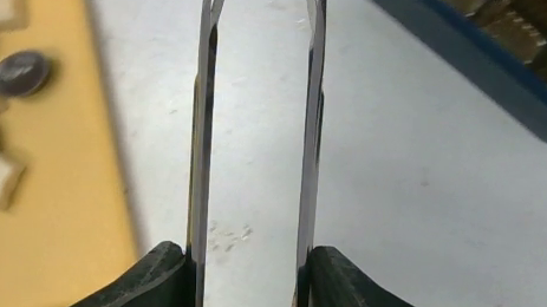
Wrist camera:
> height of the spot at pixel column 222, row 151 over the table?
0.0 cm.
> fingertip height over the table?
16.5 cm.
